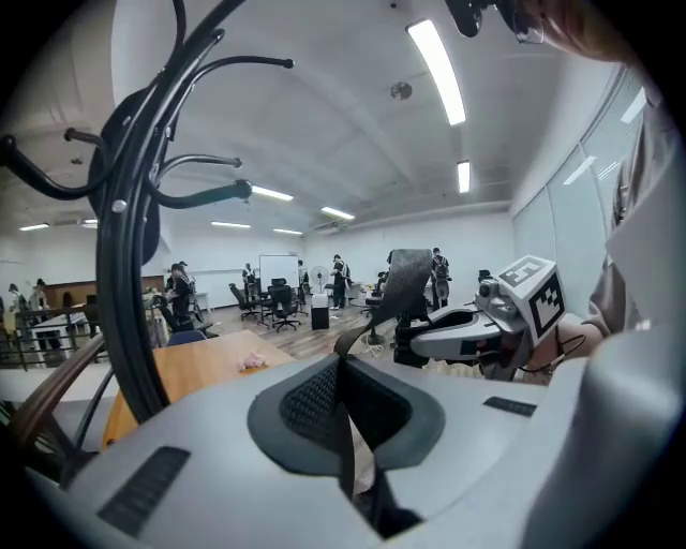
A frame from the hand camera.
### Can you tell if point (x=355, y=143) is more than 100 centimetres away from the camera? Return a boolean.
True

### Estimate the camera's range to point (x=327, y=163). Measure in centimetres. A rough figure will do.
307 centimetres.

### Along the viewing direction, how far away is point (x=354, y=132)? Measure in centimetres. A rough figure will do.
229 centimetres.

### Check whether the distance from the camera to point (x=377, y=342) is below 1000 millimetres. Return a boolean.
False

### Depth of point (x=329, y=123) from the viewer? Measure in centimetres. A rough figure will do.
206 centimetres.

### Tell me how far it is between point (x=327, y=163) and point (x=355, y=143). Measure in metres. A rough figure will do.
0.76 metres.

